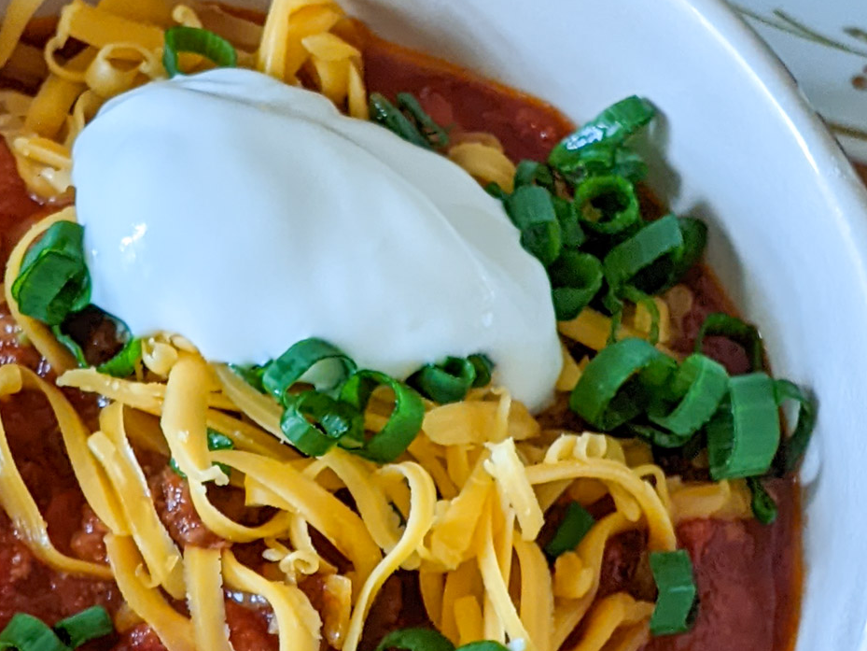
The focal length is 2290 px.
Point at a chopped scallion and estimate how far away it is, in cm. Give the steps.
Pixel: (55, 276)
Edges: (43, 322), (68, 219)
Size in the image = √((68 − 43)² + (322 − 219)²) = 106 px
Physical size ≈ 1.2 cm
Depth = focal length × physical size ÷ size in the image = 2290 × 1.2 ÷ 106 = 25.9 cm
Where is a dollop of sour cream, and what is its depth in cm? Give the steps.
Pixel: (301, 233)
Edges: (73, 159), (553, 320)
Size in the image = √((553 − 73)² + (320 − 159)²) = 506 px
Physical size ≈ 5.5 cm
Depth = focal length × physical size ÷ size in the image = 2290 × 5.5 ÷ 506 = 24.9 cm
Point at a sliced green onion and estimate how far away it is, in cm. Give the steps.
Pixel: (602, 137)
Edges: (557, 169), (650, 104)
Size in the image = √((650 − 557)² + (169 − 104)²) = 113 px
Physical size ≈ 1.3 cm
Depth = focal length × physical size ÷ size in the image = 2290 × 1.3 ÷ 113 = 26.3 cm
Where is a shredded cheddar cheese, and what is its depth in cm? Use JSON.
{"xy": [274, 487], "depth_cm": 24.3}
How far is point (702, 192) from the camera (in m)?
0.266
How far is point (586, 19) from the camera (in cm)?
26.5
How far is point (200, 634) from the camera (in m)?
0.241
